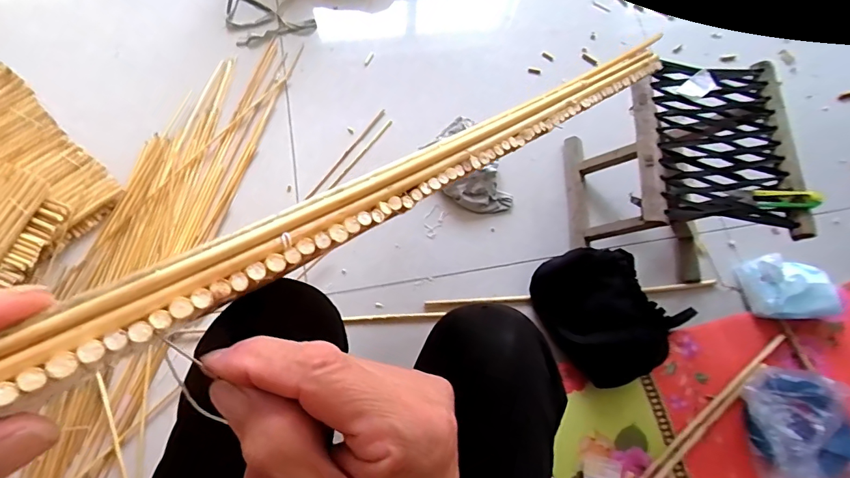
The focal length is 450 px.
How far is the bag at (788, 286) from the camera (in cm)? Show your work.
Edge pixels: (738, 286), (837, 286)
True size ≈ 17.6 cm
Apparent size = 837 − 738 = 99 px
Distance = focal length × true size ÷ apparent size = 450 × 17.6 ÷ 99 = 80.0 cm
